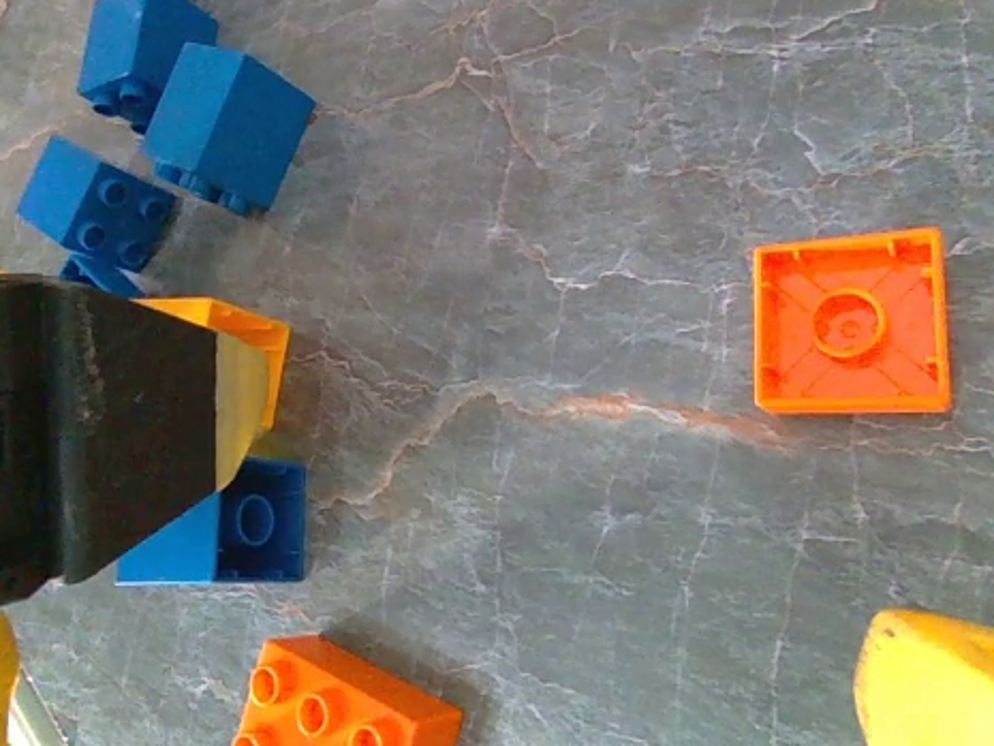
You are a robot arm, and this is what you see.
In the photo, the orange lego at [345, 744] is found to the left of the gripper.
